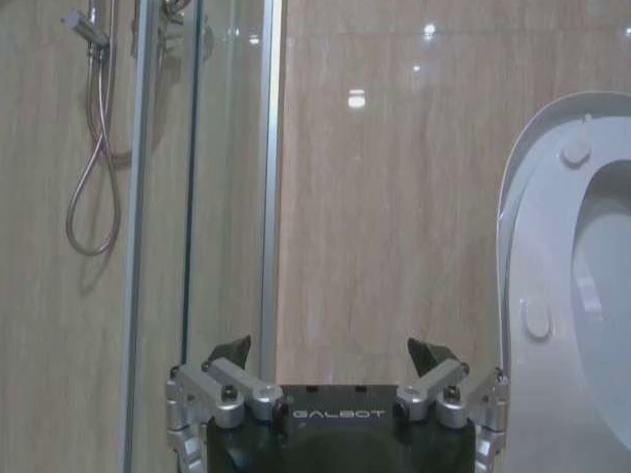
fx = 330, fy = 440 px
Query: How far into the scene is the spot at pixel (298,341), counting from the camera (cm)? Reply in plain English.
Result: The spot at pixel (298,341) sits 77.7 centimeters from the camera.
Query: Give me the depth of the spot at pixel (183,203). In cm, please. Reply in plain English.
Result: From the viewpoint of this photo, the spot at pixel (183,203) is 42.8 centimeters away.
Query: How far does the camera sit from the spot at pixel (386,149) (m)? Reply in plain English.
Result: Relative to the camera, the spot at pixel (386,149) sits at a depth of 0.813 meters.
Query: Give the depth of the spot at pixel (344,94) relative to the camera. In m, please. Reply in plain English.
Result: The depth of the spot at pixel (344,94) is 0.835 meters.
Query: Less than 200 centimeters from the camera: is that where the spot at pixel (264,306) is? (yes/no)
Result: yes
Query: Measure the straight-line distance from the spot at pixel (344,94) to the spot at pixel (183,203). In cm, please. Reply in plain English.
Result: A string stretched from the spot at pixel (344,94) to the spot at pixel (183,203) would measure 52.8 centimeters.
